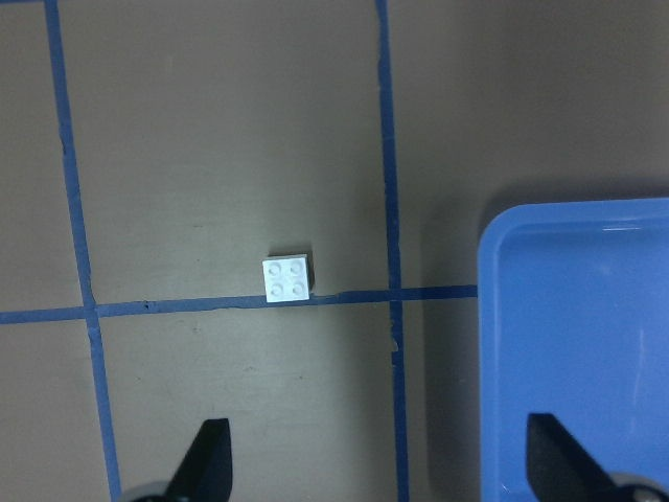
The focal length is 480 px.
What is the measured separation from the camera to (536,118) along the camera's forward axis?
1.192 ft

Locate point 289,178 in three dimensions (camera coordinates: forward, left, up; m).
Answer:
(0.370, 0.037, 0.057)

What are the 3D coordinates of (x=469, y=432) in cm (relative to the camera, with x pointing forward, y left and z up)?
(39.9, -10.9, -14.8)

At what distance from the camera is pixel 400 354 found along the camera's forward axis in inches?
15.35

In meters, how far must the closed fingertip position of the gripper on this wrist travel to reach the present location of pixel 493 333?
0.218

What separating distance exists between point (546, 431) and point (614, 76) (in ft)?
1.071

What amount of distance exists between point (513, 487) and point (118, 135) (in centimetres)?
42.3

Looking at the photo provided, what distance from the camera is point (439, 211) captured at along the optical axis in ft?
1.224

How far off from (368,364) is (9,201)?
307mm

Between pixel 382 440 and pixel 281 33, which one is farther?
pixel 382 440

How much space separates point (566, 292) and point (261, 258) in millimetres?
240

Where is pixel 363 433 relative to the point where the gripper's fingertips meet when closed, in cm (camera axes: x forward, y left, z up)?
(24.0, -0.9, -9.1)

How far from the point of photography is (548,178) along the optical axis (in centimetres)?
36.9

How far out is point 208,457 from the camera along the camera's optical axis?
123mm

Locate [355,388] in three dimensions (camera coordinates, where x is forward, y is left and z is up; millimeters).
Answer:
(394, -15, -110)

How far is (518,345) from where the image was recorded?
1.267ft

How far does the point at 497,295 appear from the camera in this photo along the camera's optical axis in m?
0.348

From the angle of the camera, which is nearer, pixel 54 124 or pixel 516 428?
pixel 54 124

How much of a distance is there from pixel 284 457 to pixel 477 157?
0.942 feet

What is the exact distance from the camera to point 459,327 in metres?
0.386

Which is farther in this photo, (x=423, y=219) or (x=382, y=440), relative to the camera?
(x=382, y=440)

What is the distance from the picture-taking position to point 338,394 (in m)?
0.395

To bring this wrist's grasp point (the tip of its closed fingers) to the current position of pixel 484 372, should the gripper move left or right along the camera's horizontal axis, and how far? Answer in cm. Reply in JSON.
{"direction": "right", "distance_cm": 9.5}

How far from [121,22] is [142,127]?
0.076 m

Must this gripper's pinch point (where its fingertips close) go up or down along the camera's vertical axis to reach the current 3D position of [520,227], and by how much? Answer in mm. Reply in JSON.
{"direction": "up", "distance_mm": 76}
